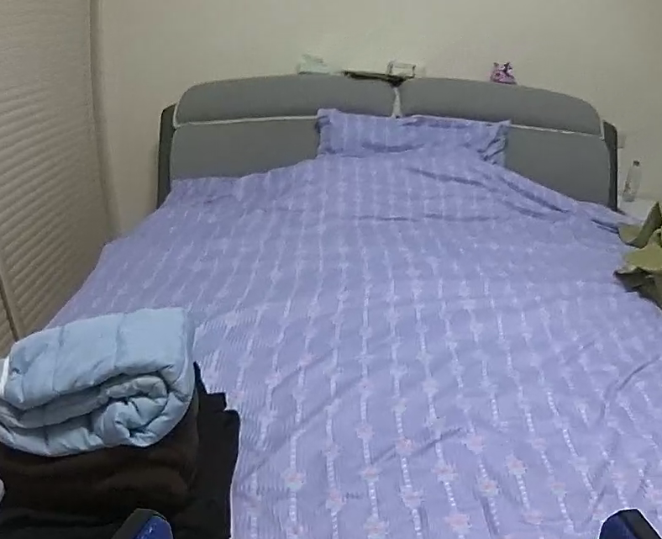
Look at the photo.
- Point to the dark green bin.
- Can't see any dark green bin
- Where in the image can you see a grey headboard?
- <365, 96>
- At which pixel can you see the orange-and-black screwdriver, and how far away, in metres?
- Can't see any orange-and-black screwdriver
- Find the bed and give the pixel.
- <434, 385>
